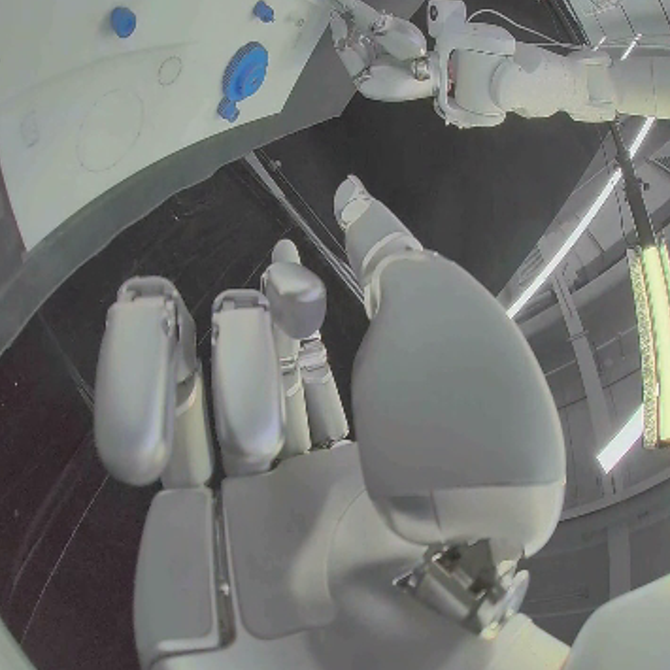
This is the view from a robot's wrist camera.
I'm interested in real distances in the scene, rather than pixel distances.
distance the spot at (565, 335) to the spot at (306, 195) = 2.855 m
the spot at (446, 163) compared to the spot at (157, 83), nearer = the spot at (157, 83)
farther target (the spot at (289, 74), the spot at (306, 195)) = the spot at (306, 195)
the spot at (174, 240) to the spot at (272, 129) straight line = 0.443 m
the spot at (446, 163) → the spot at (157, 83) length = 1.154 m
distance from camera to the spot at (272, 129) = 0.405 m
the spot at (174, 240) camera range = 0.649 m
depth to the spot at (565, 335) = 2.056 m
